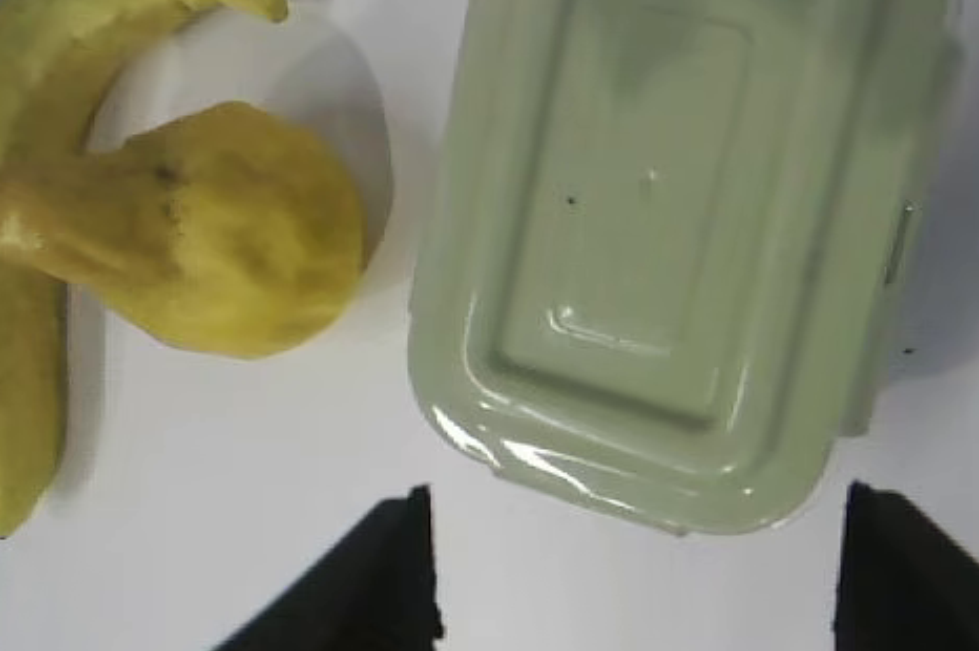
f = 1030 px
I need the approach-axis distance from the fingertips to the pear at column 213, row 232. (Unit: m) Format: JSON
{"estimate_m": 0.142}
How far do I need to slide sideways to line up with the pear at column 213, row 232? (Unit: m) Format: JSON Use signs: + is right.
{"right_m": -0.098}
